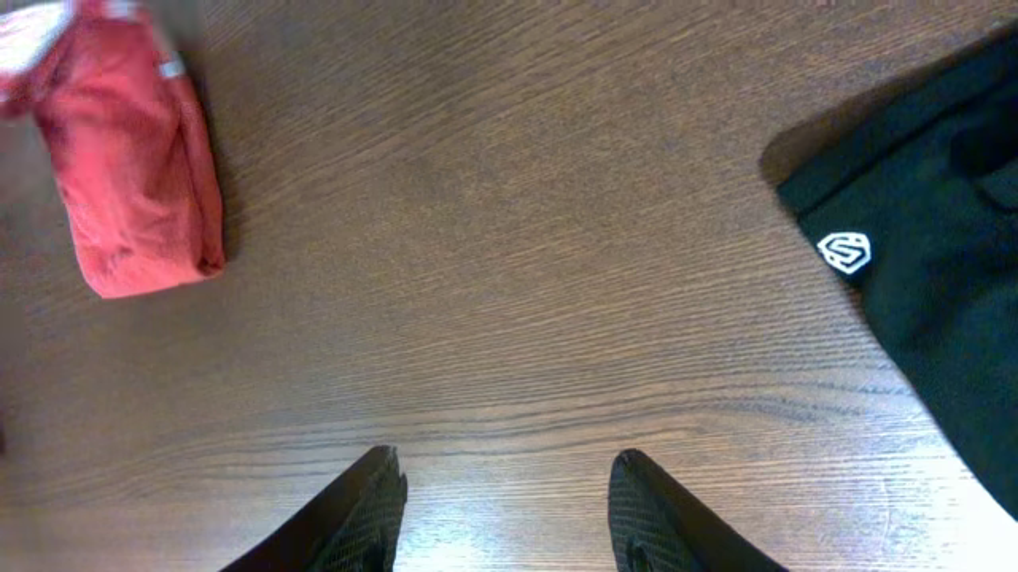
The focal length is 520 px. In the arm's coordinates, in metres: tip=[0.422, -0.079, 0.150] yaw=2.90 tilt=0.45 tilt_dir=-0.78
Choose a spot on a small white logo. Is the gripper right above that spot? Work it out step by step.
Small white logo: pixel (843, 247)
Where the gripper would land: (639, 297)
Offset right in the image ≈ 0.075 m
Offset up in the image ≈ 0.029 m
Image right, in the arm's axes = (cos(yaw), sin(yaw)) = (cos(2.90), sin(2.90)) = (-0.971, 0.239)
Image up, in the arm's axes = (-sin(yaw), cos(yaw)) = (-0.239, -0.971)
Move = offset right × image right + offset up × image up = 0.075 × (-0.971, 0.239) + 0.029 × (-0.239, -0.971) = (-0.080, -0.010) m
Goal = tip + move = (0.422, -0.079) + (-0.080, -0.010) = (0.342, -0.089) m
Distance to move = √((-0.080)² + (-0.010)²) = 0.081 m
Lined up (within 0.02 m)? 0.081 ≥ 0.02, so no
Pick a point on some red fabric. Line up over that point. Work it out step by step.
Red fabric: pixel (118, 113)
Where the gripper would land: (639, 297)
Offset right in the image ≈ -0.296 m
Offset up in the image ≈ 0.090 m
Image right, in the arm's axes = (cos(yaw), sin(yaw)) = (cos(2.90), sin(2.90)) = (-0.971, 0.239)
Image up, in the arm's axes = (-sin(yaw), cos(yaw)) = (-0.239, -0.971)
Move = offset right × image right + offset up × image up = -0.296 × (-0.971, 0.239) + 0.090 × (-0.239, -0.971) = (0.266, -0.158) m
Goal = tip + move = (0.422, -0.079) + (0.266, -0.158) = (0.688, -0.237) m
Distance to move = √(0.266² + (-0.158)²) = 0.309 m
Lined up already (within 0.02 m)? 0.309 ≥ 0.02, so no
